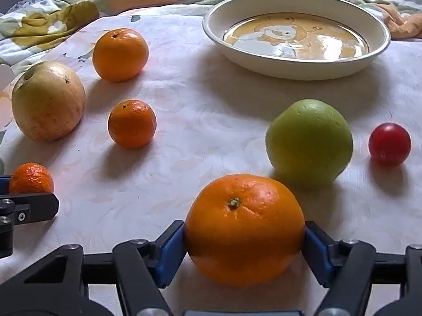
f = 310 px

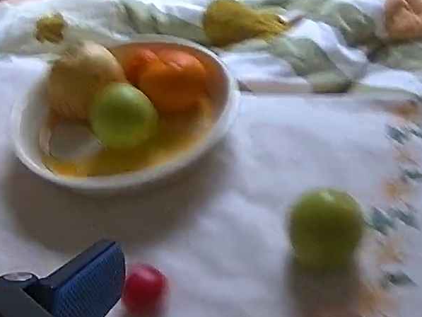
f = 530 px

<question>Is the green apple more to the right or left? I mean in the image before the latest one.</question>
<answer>right</answer>
